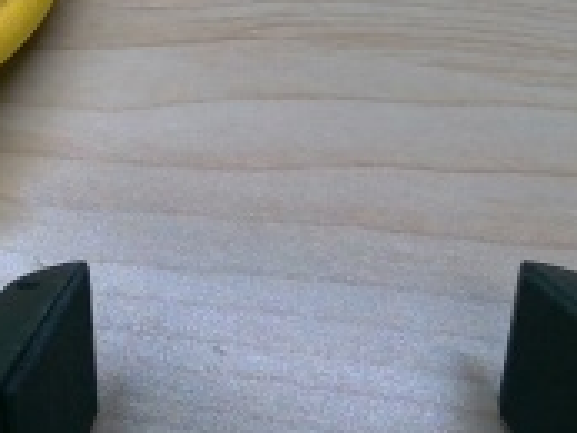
The surface at column 228, row 348 is at a depth of 4.3 inches.
Along the camera's viewing axis, the surface at column 571, row 258 is 4.9 inches out.
In the comparison between the surface at column 315, row 224 and the surface at column 78, row 381, the closer to the camera is the surface at column 78, row 381.
The camera is separated from the surface at column 5, row 124 by 5.2 inches.
